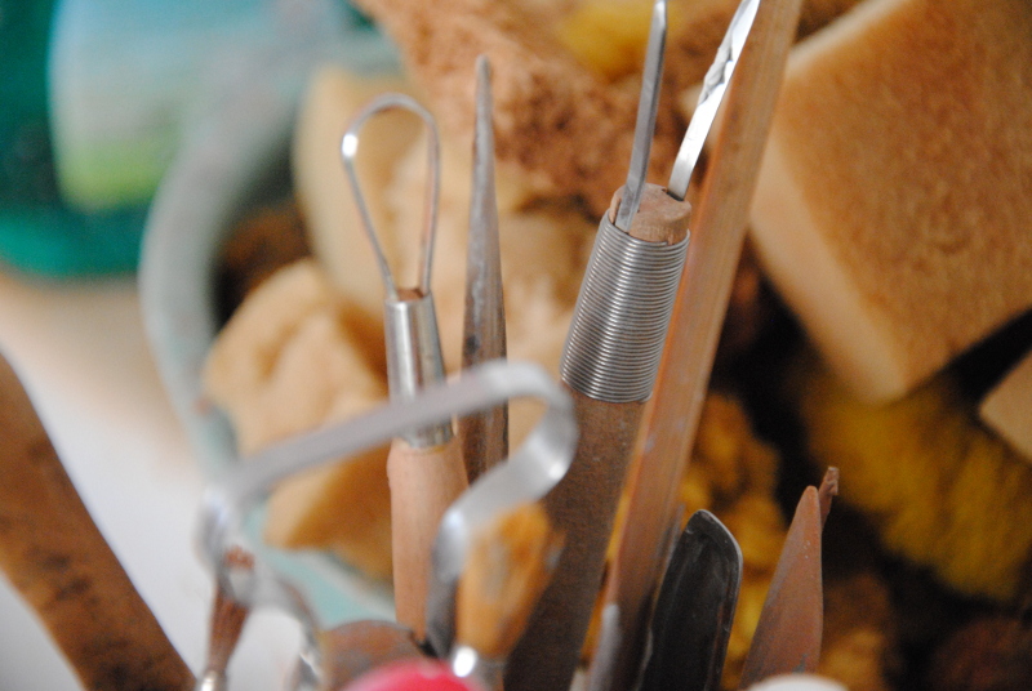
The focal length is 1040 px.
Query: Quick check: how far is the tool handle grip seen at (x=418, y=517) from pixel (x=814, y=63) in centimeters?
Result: Somewhere around 16.0 cm.
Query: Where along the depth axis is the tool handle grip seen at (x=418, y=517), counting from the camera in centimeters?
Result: About 19.4 cm from the camera.
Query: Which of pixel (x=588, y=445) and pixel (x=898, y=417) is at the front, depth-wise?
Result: pixel (x=588, y=445)
